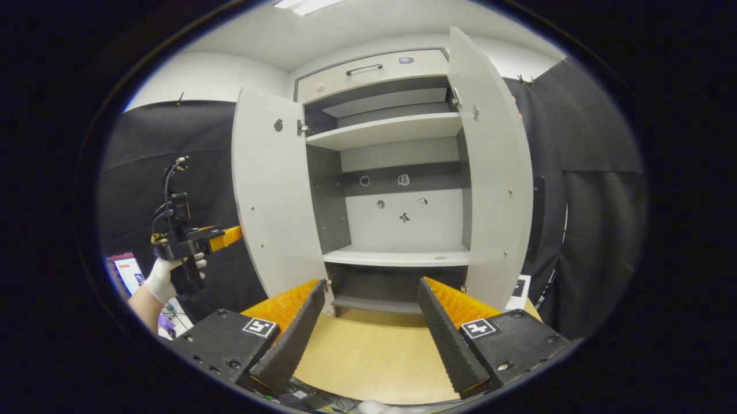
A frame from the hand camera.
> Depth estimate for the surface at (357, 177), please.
Approx. 824 mm.
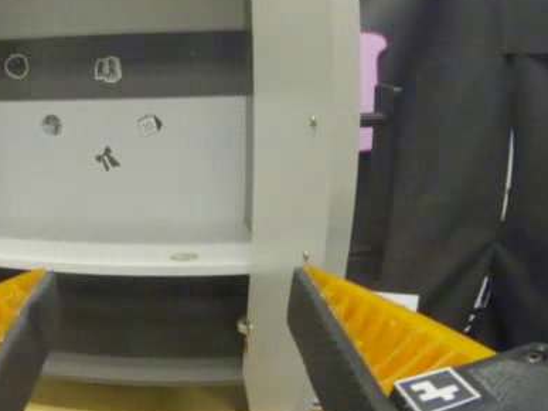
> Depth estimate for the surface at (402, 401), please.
Approx. 87 mm.
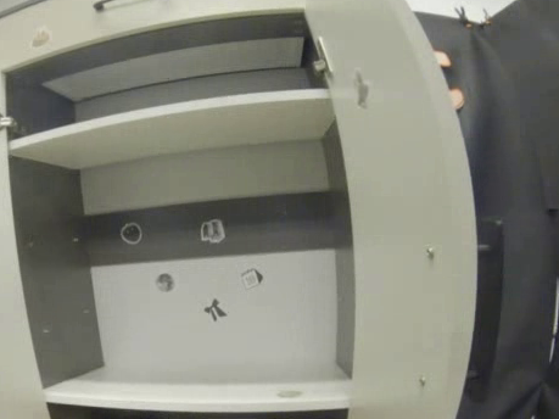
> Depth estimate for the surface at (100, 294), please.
Approx. 770 mm.
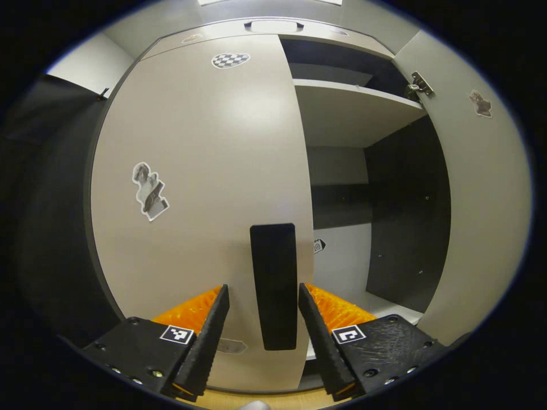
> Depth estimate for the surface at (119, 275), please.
Approx. 145 mm.
